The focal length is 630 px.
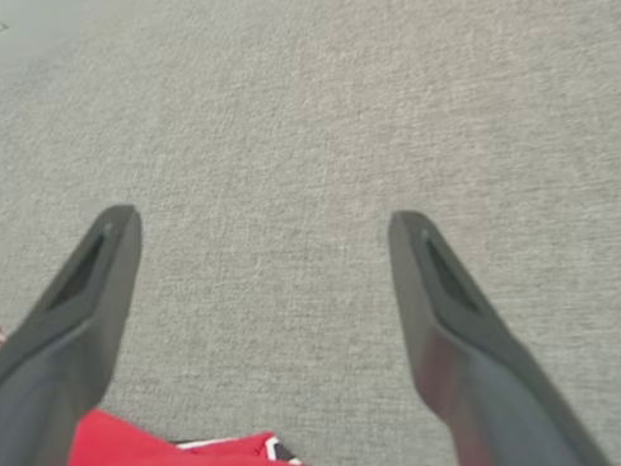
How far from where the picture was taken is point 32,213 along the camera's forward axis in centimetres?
31.0

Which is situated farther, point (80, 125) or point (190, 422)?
point (80, 125)

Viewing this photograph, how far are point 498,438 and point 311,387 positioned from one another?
0.139m

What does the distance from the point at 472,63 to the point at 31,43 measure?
1.112 feet

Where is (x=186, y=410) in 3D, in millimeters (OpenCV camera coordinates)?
(-43, 61, 221)

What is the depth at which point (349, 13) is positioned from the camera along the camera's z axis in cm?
30.0

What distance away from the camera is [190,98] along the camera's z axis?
0.310 m

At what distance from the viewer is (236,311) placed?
0.764 feet

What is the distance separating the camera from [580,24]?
0.796ft

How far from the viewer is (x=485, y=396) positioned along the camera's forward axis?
77 mm

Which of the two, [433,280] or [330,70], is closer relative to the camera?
[433,280]

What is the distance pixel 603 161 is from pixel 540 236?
33mm

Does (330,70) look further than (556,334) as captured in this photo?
Yes

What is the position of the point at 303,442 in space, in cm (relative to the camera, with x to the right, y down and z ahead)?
(-0.3, 6.4, 20.2)

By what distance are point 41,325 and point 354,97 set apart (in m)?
0.207

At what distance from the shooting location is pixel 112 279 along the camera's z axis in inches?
3.57

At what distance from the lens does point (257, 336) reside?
8.82 inches

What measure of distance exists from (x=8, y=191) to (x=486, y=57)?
25.3 cm

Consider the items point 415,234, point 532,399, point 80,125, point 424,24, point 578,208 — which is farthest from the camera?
point 80,125

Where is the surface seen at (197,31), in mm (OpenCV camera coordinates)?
(-64, -116, 348)

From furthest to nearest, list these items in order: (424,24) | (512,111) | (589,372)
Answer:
1. (424,24)
2. (512,111)
3. (589,372)

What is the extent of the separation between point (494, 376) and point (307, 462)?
0.133 m

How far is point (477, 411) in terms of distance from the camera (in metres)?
0.077
